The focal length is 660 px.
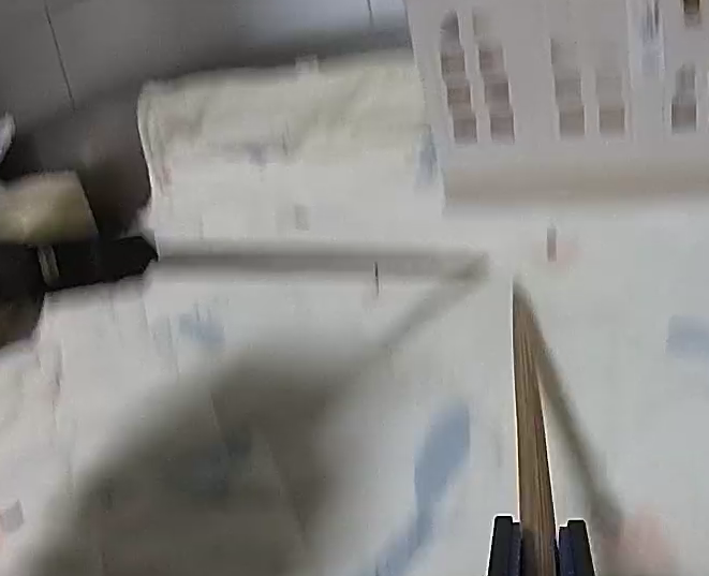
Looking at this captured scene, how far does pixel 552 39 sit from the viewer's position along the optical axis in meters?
0.320

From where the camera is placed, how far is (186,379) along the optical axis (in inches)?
12.45

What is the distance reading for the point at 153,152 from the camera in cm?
56.4

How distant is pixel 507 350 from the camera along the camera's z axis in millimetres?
262

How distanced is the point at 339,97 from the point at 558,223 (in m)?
0.214

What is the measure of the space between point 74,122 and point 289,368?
0.442 meters

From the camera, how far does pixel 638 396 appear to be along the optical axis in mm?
214

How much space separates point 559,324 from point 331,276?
140 millimetres

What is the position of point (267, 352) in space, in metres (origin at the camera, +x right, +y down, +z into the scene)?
(-0.042, 0.030, 0.315)

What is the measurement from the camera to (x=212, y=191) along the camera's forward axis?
52.5cm

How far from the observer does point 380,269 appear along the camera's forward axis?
1.164 feet

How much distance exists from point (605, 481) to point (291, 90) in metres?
0.391

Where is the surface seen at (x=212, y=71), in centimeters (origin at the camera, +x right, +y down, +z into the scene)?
(-13.3, -19.2, 56.1)

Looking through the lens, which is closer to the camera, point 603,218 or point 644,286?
point 644,286

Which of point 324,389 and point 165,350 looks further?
point 165,350

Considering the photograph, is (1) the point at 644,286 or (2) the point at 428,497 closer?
(2) the point at 428,497

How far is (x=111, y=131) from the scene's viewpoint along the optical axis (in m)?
0.591

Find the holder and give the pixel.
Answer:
[597, 85]
